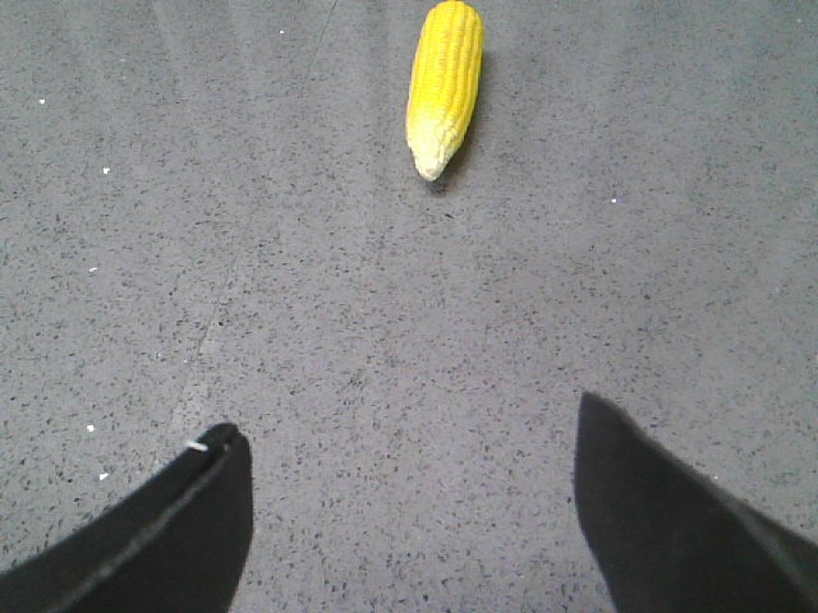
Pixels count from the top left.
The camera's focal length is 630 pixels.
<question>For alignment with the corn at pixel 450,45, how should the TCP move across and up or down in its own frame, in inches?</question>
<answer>Move the gripper 1.0 in to the right and 3.0 in up.</answer>
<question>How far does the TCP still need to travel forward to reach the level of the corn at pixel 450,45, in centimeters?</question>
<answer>37.5 cm or so.</answer>
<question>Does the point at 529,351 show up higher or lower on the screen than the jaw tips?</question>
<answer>In the shot, the point at 529,351 appears higher than the jaw tips.</answer>
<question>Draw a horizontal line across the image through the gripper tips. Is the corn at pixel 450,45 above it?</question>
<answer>Yes.</answer>
